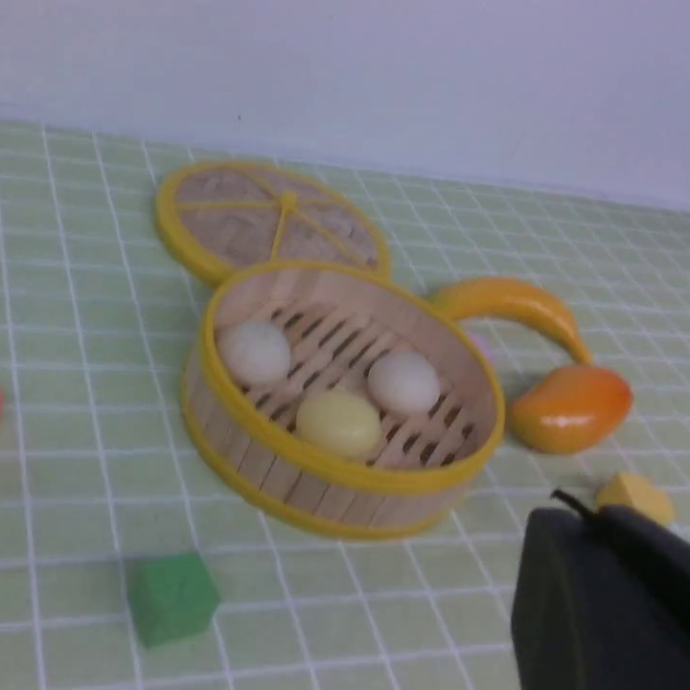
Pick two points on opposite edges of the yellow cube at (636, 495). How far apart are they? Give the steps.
True span ≈ 4.9 cm
Edge pixels: (603, 487), (672, 505)
Span in pixels = √((672 − 603)² + (505 − 487)²) = 71 px
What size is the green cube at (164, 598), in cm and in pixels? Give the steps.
True span ≈ 4.6 cm
Edge pixels: (130, 609), (214, 584)
Span in pixels = √((214 − 130)² + (609 − 584)²) = 88 px
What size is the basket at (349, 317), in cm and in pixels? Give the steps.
True span ≈ 19.8 cm
Edge pixels: (200, 331), (476, 474)
Span in pixels = √((476 − 200)² + (474 − 331)²) = 311 px
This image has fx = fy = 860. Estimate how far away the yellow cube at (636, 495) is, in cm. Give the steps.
Distance from the camera = focal length × true span ÷ span in pixels = 860 × 4.9 ÷ 71 = 59.4 cm
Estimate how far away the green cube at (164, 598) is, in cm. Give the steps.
Distance from the camera = focal length × true span ÷ span in pixels = 860 × 4.6 ÷ 88 = 45.0 cm
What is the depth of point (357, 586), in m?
0.52
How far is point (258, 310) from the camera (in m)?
0.65
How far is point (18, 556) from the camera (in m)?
0.47
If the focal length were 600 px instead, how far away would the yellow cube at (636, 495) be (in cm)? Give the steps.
Distance from the camera = focal length × true span ÷ span in pixels = 600 × 4.9 ÷ 71 = 41.4 cm
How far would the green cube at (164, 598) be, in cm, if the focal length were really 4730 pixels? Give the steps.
Distance from the camera = focal length × true span ÷ span in pixels = 4730 × 4.6 ÷ 88 = 247.2 cm
